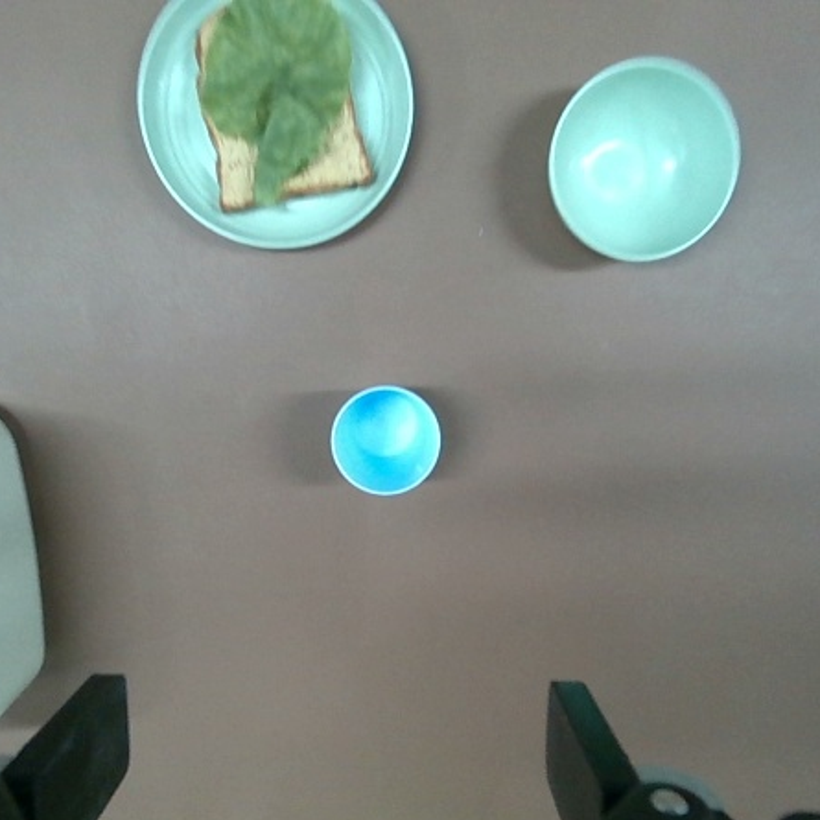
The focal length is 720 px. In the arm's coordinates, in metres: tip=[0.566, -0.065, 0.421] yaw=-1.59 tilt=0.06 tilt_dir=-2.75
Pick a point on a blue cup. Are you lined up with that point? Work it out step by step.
Blue cup: at (384, 441)
Where the gripper would land: (357, 455)
Error right in the image: about 0.021 m
Error up in the image: about 0.007 m
Image right, in the arm's axes = (cos(yaw), sin(yaw)) = (cos(-1.59), sin(-1.59)) = (-0.019, -1.000)
Image up, in the arm's axes = (-sin(yaw), cos(yaw)) = (1.000, -0.019)
Move = error right * image right + error up * image up = 0.021 * (-0.019, -1.000) + 0.007 * (1.000, -0.019) = (0.007, -0.021) m
Goal = tip + move = (0.566, -0.065) + (0.007, -0.021) = (0.573, -0.086) m
Length of the move = sqrt(0.007^2 + (-0.021)^2) = 0.022 m
Lined up (within 0.02 m)? 0.022 >= 0.02, so no
